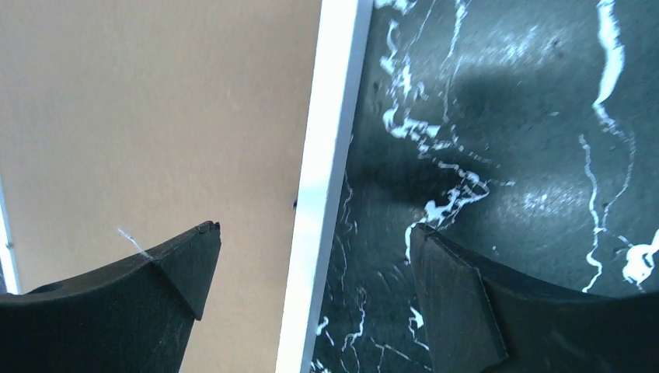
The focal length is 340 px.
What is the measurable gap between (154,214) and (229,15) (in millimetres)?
153

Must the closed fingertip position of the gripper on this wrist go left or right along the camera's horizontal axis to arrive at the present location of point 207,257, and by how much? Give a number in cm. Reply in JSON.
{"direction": "left", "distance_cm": 4.1}

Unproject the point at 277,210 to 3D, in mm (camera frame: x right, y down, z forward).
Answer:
(-33, 13, 214)

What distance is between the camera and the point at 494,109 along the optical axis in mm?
170

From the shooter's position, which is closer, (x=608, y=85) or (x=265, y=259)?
(x=608, y=85)

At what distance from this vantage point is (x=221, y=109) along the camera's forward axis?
0.208 metres

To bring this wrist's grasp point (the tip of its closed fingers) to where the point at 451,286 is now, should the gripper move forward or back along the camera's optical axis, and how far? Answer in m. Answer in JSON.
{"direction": "back", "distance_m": 0.052}

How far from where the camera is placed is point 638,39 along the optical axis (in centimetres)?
14.3

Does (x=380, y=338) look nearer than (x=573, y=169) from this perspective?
No

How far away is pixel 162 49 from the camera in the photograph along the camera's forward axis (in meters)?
0.213

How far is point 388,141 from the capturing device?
193 mm

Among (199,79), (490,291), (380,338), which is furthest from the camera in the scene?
(380,338)

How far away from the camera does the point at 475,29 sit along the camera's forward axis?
163 mm

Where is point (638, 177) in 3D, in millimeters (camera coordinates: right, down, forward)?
(144, -6, 156)

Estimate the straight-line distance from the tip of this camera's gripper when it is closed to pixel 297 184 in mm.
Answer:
61

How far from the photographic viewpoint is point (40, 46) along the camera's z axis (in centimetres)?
24.7

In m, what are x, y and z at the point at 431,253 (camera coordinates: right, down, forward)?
(0.035, 0.022, 0.115)

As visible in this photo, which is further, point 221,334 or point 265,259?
point 221,334

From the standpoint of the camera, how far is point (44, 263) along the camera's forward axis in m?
0.327

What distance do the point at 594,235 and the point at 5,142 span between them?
44.7 centimetres

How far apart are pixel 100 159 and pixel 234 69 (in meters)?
0.143

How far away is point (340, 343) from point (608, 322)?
0.222 m

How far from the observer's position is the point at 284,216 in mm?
215

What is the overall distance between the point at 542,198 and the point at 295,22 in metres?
0.158

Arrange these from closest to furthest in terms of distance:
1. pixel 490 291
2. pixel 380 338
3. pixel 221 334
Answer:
1. pixel 490 291
2. pixel 380 338
3. pixel 221 334

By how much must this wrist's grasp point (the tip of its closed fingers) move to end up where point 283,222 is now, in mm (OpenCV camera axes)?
(-22, 3, 67)

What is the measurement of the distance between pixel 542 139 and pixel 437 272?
0.340ft
